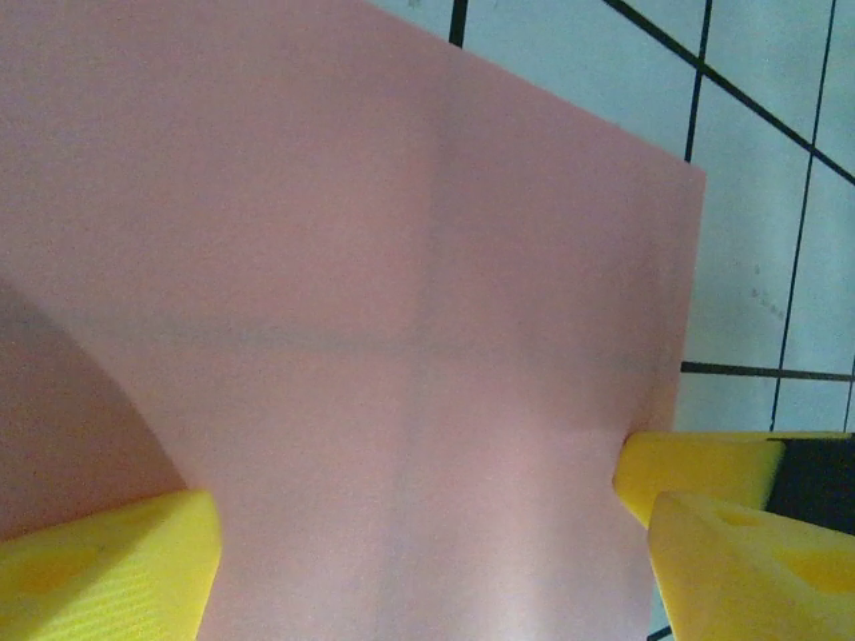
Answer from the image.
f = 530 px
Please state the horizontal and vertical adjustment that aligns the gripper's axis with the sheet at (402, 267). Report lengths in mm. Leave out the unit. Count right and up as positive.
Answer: -6, 33
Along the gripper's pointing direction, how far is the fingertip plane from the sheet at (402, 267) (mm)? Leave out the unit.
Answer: 38
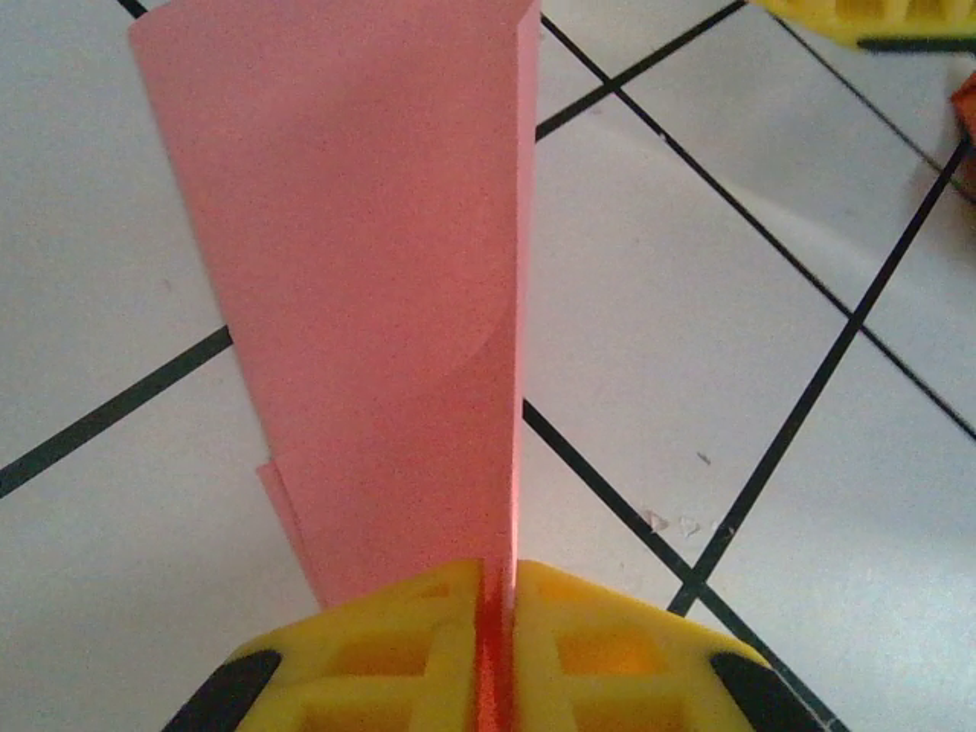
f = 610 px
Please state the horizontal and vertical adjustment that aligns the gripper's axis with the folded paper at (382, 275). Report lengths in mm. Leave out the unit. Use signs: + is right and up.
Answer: -24, 33
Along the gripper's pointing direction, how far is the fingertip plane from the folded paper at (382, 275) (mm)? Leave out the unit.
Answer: 54
